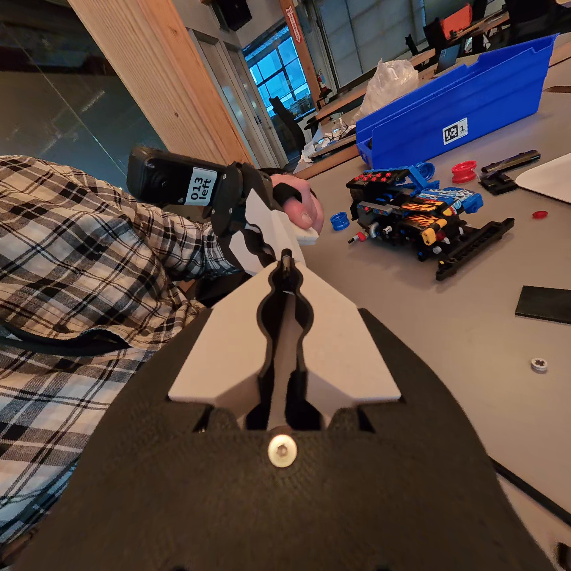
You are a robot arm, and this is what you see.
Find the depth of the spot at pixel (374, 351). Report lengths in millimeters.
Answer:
77 millimeters
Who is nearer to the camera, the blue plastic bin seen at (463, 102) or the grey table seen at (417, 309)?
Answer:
the grey table
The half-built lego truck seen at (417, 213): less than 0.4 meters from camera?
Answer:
yes
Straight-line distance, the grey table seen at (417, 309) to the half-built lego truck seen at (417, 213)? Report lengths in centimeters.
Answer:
10.3 centimeters
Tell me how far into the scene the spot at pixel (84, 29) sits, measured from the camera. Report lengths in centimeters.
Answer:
201.4 centimeters
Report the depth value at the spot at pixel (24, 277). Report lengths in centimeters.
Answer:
23.0 centimeters
